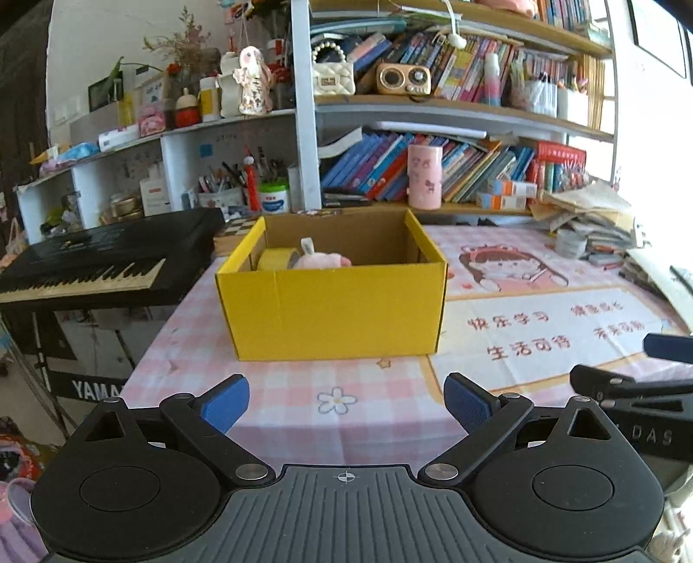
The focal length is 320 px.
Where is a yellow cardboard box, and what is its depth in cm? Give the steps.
Position in the image: (334, 303)
Endpoints: (217, 288), (445, 279)
Size in the image = sqrt((445 - 217)**2 + (288 - 279)**2) = 228 px
Real size ~ 23.0 cm
Distance from the camera = focal length * real size / size in the image = 320 * 23.0 / 228 = 32.3 cm
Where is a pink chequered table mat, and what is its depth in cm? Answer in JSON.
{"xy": [303, 390], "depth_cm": 32.3}
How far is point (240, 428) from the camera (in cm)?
28.4
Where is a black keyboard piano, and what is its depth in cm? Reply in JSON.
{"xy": [100, 264], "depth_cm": 61.6}
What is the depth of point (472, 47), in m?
0.616
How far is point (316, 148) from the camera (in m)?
0.689
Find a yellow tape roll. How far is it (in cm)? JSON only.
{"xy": [277, 259], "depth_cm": 42.9}
